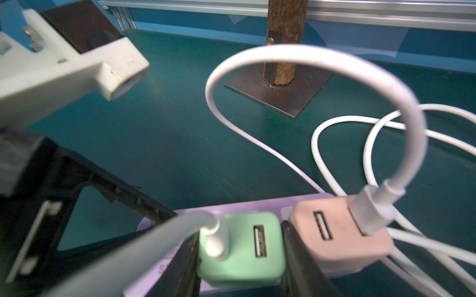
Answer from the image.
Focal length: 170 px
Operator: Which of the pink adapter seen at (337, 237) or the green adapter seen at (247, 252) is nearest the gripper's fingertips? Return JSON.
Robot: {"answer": "green adapter"}
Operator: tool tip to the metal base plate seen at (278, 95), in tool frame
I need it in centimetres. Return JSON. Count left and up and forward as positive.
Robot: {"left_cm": -6, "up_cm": 3, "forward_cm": 20}
